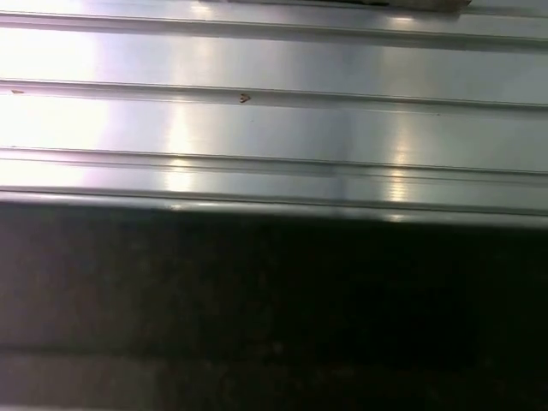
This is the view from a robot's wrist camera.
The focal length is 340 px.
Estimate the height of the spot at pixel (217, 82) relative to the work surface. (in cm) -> 0.0 cm
